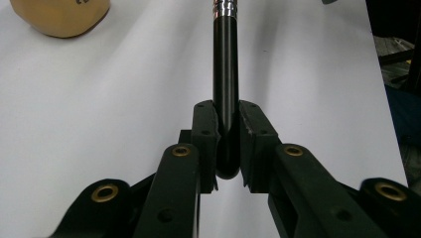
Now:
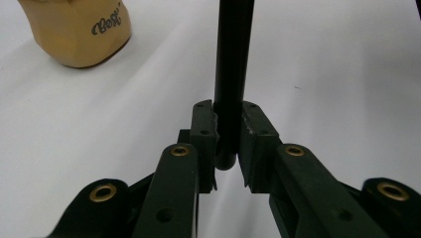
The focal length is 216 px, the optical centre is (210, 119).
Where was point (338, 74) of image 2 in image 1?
[301, 40]
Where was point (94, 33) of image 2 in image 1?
[79, 2]
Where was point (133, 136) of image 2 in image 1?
[129, 98]
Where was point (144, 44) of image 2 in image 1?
[125, 13]
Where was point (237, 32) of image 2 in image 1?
moved
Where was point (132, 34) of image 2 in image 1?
[111, 3]
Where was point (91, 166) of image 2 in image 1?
[96, 124]
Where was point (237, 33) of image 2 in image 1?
moved
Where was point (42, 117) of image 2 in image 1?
[37, 85]
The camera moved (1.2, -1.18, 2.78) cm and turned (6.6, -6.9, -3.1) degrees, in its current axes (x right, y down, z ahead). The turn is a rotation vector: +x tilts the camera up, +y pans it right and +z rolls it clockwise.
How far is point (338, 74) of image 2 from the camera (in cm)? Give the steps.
Same point in image 1: (301, 40)
Lens distortion: small
With the camera's turn undone = (301, 40) rotated by (-6.6, 6.9, 3.1) degrees = (333, 69)
Parallax in x = 333 - 338 = -5 px, too small to triangulate
Depth by eye ≈ 20.0 cm
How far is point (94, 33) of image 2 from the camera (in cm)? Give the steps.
Same point in image 1: (79, 2)
Lens distortion: small
With the camera's turn undone = (79, 2) rotated by (-6.6, 6.9, 3.1) degrees = (123, 33)
Parallax in x = 123 - 94 = 29 px
Pixels from centre = 123 - 210 = -87 px
Depth = (focal length · move right - pixels from centre · move ahead) / parallax = (216 · 1.2 - (-87) · 2.78) / 29 = (259.2 - (-241.86)) / 29 = 501.06 / 29 = 17.3 cm
